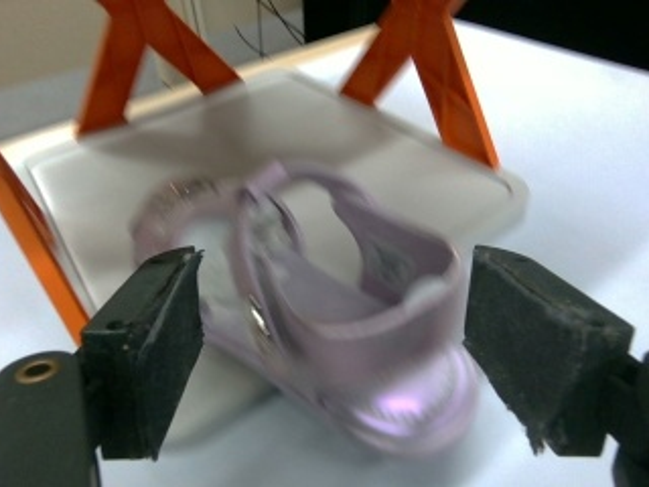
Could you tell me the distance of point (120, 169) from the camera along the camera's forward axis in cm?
29.2

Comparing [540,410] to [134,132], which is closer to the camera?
[540,410]

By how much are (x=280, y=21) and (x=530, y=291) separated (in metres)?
2.385

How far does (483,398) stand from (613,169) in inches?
7.72

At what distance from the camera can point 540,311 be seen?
0.254ft

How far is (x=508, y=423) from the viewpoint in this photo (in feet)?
0.561

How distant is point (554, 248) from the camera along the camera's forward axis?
0.780 ft

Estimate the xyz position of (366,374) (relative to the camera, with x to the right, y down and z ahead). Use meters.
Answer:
(0.013, 0.041, 0.139)

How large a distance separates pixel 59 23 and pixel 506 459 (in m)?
1.612

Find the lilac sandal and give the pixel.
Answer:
(327, 305)

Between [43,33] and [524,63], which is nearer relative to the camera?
[524,63]

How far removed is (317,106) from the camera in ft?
1.146

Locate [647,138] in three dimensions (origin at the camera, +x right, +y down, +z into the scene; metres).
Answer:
(0.222, -0.072, 0.314)

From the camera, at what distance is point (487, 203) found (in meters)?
0.253

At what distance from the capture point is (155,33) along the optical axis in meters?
0.320

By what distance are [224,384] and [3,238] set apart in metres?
0.185

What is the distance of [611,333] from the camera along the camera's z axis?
0.225 feet

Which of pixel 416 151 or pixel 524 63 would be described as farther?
pixel 524 63
